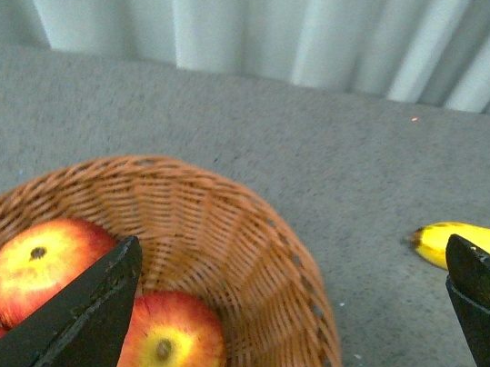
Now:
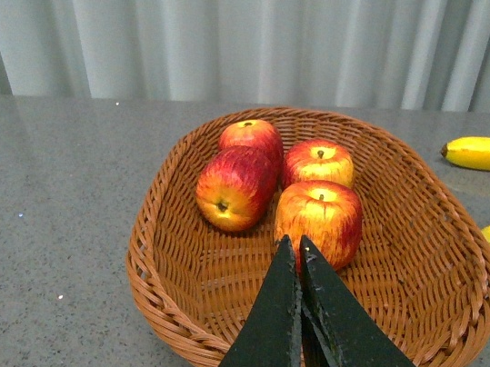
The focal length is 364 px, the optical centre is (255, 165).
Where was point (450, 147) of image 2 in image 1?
[425, 240]
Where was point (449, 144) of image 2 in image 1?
[425, 235]
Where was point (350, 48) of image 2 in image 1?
[319, 6]
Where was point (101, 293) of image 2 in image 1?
out of view
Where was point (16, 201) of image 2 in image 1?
out of view
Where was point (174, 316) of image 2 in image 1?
out of view
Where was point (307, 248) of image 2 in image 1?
on the gripper
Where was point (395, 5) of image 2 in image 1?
out of view
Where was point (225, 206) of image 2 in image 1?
out of view
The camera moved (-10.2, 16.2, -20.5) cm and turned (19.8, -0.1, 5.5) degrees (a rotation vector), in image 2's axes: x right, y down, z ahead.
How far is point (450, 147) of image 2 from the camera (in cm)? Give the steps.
Same point in image 1: (425, 240)
Lens distortion: small
Corrected for the turn = (425, 240) rotated by (-19.8, 0.1, -5.5) degrees = (463, 367)
Parallax in y = 367 − 147 = 220 px
Pixels from centre = 367 − 165 = 202 px
Depth = (focal length × move down − pixels from centre × move ahead) ÷ parallax = (364 × 16.2 − 202 × (-20.5)) ÷ 220 = (5896.8 − (-4141)) ÷ 220 = 10037.8 ÷ 220 = 45.6 cm
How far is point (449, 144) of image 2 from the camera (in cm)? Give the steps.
Same point in image 1: (425, 235)
Lens distortion: small
Corrected for the turn = (425, 235) rotated by (-19.8, 0.1, -5.5) degrees = (462, 361)
Parallax in y = 361 − 144 = 217 px
Pixels from centre = 361 − 165 = 196 px
Depth = (focal length × move down − pixels from centre × move ahead) ÷ parallax = (364 × 16.2 − 196 × (-20.5)) ÷ 217 = (5896.8 − (-4018)) ÷ 217 = 9914.8 ÷ 217 = 45.7 cm
